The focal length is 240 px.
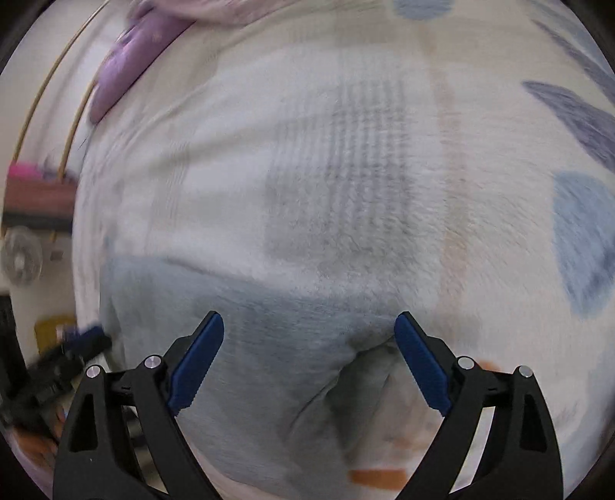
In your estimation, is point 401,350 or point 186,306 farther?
point 186,306

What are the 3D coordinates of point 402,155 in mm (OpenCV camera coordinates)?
(51, -51, 114)

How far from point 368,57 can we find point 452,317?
0.175 m

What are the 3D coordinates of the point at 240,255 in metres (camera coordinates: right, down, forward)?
(-0.045, 0.003, 0.157)

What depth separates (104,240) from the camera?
0.351 m

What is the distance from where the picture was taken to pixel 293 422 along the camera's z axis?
0.126 meters

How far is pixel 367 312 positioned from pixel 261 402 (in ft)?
0.316

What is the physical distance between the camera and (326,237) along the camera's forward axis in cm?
13.1

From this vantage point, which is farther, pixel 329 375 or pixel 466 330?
pixel 329 375

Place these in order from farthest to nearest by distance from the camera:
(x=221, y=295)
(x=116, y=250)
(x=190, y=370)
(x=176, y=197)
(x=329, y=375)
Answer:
(x=116, y=250), (x=176, y=197), (x=221, y=295), (x=329, y=375), (x=190, y=370)

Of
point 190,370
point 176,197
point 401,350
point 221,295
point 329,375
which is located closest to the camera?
point 190,370

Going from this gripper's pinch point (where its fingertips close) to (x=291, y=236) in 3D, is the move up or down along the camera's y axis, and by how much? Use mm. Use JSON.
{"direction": "up", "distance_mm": 45}

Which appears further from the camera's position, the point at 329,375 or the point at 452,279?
the point at 329,375

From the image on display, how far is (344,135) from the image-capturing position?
130 millimetres

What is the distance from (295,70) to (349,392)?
235mm

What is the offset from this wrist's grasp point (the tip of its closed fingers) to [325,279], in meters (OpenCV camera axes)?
(0.009, -0.021, 0.000)

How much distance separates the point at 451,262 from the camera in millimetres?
99

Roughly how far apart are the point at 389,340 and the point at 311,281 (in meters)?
0.054

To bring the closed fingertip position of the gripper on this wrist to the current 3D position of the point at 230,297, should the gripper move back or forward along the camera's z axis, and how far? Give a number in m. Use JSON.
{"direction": "forward", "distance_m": 0.027}

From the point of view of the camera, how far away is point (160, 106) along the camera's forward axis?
0.906 ft

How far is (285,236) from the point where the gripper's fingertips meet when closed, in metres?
0.049

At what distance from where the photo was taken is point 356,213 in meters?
0.124

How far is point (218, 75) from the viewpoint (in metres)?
0.204

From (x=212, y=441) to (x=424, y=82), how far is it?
1.087ft

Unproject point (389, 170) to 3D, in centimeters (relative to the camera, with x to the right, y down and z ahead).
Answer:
(4.4, -4.3, 11.7)

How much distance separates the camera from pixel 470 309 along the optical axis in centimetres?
9.2

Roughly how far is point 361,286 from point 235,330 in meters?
0.088
